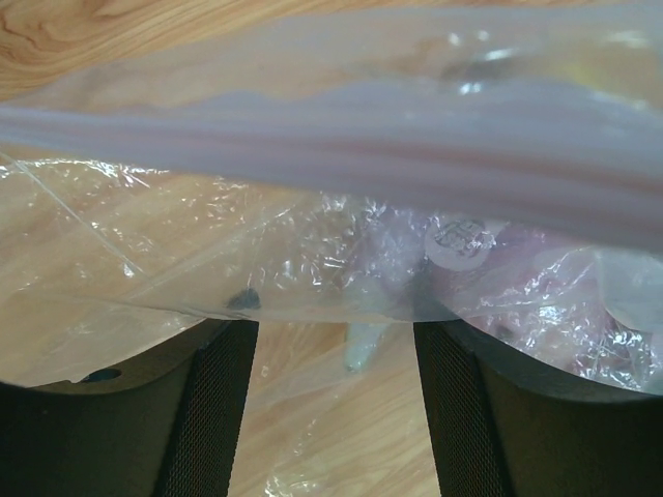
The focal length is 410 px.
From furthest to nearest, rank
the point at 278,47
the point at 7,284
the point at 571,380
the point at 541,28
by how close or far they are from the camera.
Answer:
1. the point at 541,28
2. the point at 278,47
3. the point at 7,284
4. the point at 571,380

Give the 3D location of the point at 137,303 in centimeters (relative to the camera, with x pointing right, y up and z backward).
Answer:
(-10.0, -2.6, -20.0)

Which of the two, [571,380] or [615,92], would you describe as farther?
[615,92]

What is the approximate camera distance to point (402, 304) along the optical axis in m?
0.212

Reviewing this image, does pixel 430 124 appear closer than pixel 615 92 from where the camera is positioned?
Yes

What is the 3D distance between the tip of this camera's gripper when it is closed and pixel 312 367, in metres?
0.071

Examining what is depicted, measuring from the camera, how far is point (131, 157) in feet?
0.697

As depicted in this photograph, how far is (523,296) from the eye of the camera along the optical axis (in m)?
0.217

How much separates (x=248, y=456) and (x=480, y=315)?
13.7 cm

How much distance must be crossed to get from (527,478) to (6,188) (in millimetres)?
243

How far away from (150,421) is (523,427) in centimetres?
6.0

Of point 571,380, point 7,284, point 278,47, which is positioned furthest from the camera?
point 278,47

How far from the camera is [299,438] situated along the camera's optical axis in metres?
0.202

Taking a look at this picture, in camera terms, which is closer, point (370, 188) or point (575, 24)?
point (370, 188)

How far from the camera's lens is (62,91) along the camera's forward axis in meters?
0.212

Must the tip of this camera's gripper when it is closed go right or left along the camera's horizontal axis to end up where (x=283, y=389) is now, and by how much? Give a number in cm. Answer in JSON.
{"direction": "left", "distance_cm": 2.7}

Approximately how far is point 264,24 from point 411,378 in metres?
0.212

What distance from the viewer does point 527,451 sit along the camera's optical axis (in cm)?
6.2

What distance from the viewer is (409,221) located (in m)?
0.221

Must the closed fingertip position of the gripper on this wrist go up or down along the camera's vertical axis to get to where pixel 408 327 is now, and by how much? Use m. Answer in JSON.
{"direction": "down", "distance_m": 0.020}

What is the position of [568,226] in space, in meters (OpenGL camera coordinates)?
(0.135, 0.015, -0.235)

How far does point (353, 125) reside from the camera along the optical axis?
0.751 feet

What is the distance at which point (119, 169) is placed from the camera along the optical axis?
8.14 inches

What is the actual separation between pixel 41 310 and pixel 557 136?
298mm

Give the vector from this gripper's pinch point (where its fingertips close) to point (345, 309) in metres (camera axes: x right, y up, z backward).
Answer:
(0.005, -0.010, -0.062)

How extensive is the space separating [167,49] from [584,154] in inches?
9.85

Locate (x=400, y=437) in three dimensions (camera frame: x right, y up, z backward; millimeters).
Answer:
(32, -97, -209)
